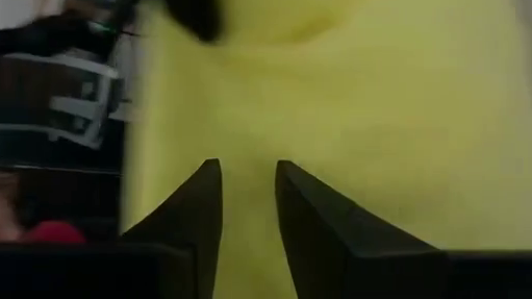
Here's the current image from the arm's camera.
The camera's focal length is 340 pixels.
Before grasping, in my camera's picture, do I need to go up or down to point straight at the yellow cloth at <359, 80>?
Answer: Up
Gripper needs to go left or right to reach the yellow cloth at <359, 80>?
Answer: Right
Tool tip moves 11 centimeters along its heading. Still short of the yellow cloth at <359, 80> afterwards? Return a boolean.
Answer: False
